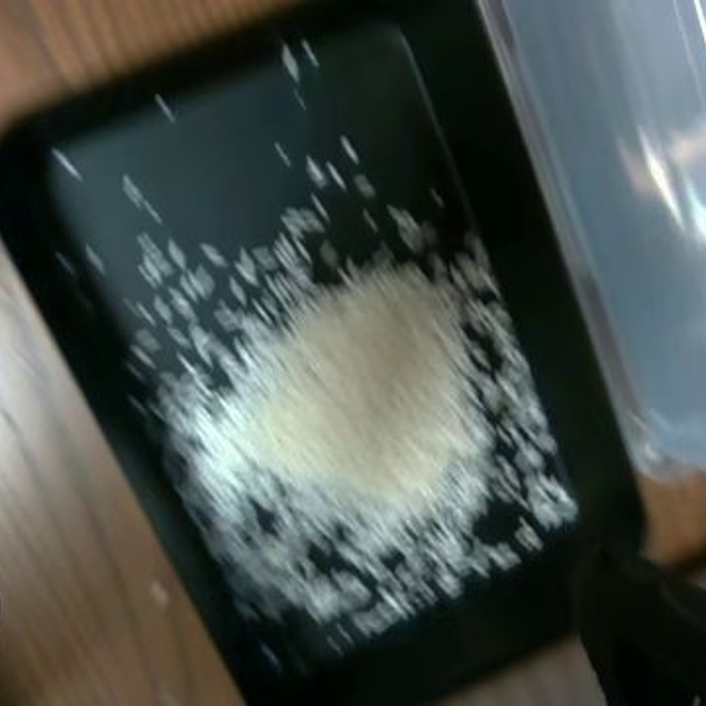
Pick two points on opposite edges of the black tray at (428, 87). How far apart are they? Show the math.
True span ≈ 19.5 cm
Opposite edges: (115, 451), (567, 275)
Span in the image = √((567 − 115)² + (451 − 275)²) = 485 px
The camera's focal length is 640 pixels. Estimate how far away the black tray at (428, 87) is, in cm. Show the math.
Depth = focal length × true span / span in the image = 640 × 19.5 / 485 = 25.7 cm
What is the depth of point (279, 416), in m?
0.269
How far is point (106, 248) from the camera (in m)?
0.247
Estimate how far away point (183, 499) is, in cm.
26.7
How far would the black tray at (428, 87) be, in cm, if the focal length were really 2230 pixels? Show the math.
Depth = focal length × true span / span in the image = 2230 × 19.5 / 485 = 89.7 cm
